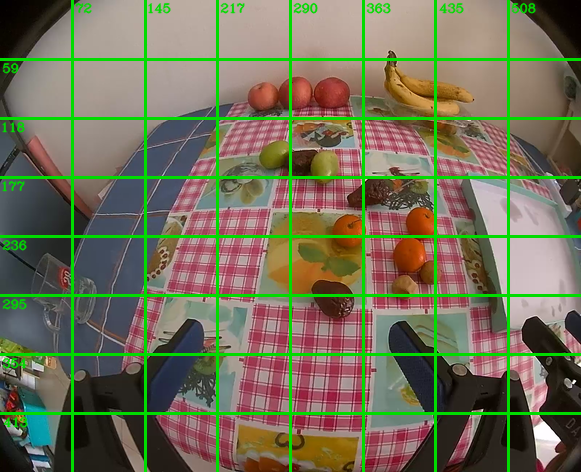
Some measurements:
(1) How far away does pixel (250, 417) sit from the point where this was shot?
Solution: In camera coordinates, pixel (250, 417) has a depth of 7 inches.
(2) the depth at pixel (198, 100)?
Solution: Pixel (198, 100) is at a depth of 19 inches.
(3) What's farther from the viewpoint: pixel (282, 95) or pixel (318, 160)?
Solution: Comparing pixel (282, 95) with pixel (318, 160), the object at greater depth is pixel (282, 95).
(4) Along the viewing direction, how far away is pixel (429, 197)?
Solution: By my estimate, pixel (429, 197) is 11 inches from the camera.
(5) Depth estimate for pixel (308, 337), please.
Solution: Pixel (308, 337) has a depth from the camera of 8 inches.
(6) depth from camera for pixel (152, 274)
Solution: Relative to the camera, pixel (152, 274) sits at a depth of 10 inches.
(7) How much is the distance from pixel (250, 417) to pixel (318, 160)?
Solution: The vector from pixel (250, 417) to pixel (318, 160) has a length of 12 inches.
